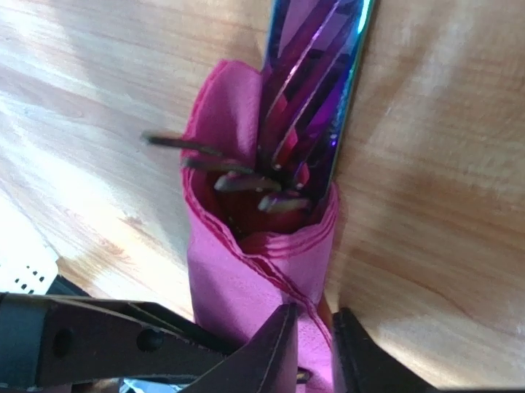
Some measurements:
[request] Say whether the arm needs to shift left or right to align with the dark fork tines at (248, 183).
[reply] left
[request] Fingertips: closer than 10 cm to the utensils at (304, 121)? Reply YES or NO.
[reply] YES
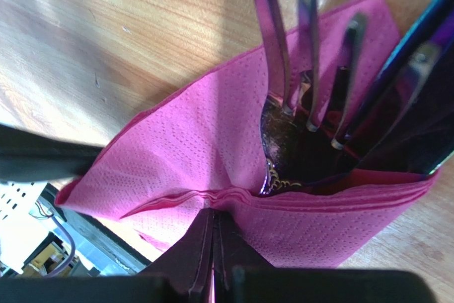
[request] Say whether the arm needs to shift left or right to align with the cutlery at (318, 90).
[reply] right
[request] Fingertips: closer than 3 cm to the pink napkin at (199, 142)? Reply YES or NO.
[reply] NO
